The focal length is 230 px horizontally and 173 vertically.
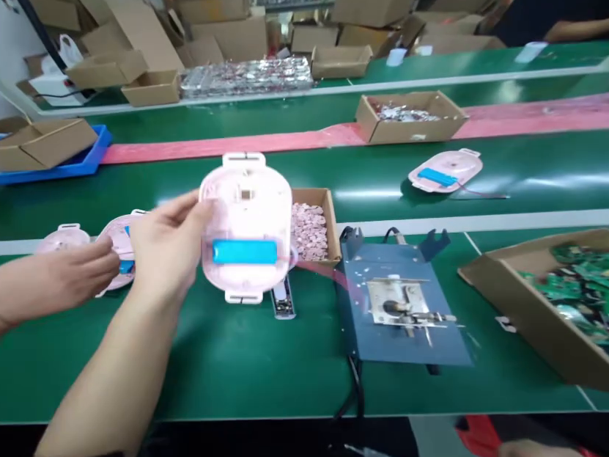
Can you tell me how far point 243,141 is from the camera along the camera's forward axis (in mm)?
578

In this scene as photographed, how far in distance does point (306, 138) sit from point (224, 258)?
53.1cm

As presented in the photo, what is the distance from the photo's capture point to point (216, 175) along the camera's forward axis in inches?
8.37

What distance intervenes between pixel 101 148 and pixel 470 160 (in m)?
0.90

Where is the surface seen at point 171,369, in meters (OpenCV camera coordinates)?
(-0.195, 0.275, 0.309)

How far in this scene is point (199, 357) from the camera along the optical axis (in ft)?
1.03

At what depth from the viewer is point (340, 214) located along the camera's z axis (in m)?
1.56

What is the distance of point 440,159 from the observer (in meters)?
0.59

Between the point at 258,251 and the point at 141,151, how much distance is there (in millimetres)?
575

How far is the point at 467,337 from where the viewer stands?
0.36 meters

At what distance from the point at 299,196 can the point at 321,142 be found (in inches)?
10.92

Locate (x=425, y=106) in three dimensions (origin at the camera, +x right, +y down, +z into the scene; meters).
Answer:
(0.316, -0.435, 0.687)

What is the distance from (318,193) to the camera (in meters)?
0.45

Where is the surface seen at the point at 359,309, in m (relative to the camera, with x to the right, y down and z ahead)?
(0.063, 0.129, 0.295)

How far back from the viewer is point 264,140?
0.59 metres

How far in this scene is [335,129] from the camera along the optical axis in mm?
644
